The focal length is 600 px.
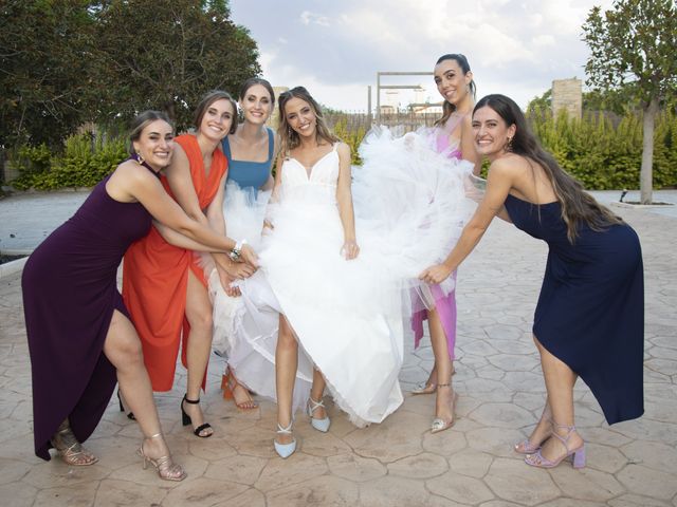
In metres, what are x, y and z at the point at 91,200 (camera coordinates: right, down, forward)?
(-1.18, -0.26, 2.85)

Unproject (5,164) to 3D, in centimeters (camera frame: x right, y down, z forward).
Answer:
(-1140, -306, 2044)

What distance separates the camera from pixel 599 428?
3346 millimetres

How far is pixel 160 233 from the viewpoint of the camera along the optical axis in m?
3.23

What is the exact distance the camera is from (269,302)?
3.12 m

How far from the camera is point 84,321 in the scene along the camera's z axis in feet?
9.22

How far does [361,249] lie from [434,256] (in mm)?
407

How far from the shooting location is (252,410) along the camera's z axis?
12.3ft

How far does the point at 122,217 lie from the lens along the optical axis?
2.84 m

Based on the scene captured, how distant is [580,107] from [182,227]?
1999cm

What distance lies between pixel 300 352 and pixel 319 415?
1.26ft

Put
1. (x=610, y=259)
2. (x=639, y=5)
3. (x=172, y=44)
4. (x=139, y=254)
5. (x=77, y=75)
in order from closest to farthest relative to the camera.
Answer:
1. (x=610, y=259)
2. (x=139, y=254)
3. (x=77, y=75)
4. (x=639, y=5)
5. (x=172, y=44)

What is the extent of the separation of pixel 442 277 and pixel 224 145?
1577 mm

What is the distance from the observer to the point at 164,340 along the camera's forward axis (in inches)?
129

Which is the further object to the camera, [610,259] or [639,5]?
[639,5]

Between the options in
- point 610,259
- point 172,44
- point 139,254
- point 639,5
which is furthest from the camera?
point 172,44

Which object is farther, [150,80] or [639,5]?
[150,80]

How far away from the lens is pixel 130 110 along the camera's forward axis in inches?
611

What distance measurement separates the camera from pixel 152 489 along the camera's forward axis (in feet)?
9.32

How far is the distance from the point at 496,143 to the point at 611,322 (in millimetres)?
1017

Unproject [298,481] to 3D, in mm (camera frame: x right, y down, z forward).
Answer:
(-191, 1099, 2875)

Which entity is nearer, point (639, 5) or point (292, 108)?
point (292, 108)

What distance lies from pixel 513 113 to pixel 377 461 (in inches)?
74.2
